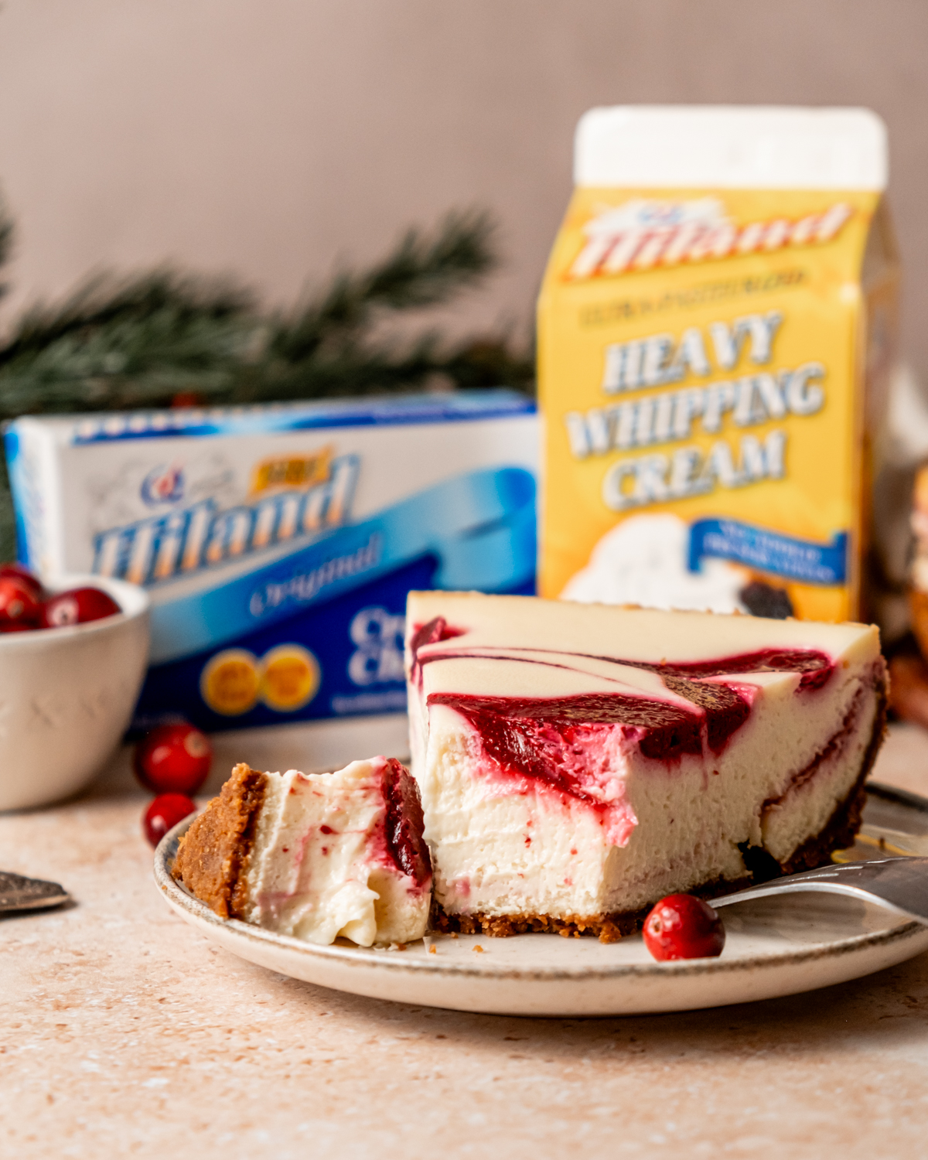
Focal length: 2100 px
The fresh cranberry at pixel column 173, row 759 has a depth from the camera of 45 cm.
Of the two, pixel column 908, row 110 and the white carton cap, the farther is pixel column 908, row 110.
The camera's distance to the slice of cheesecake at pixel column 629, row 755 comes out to 35 cm.
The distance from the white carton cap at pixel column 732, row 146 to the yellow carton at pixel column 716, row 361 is 5 cm.
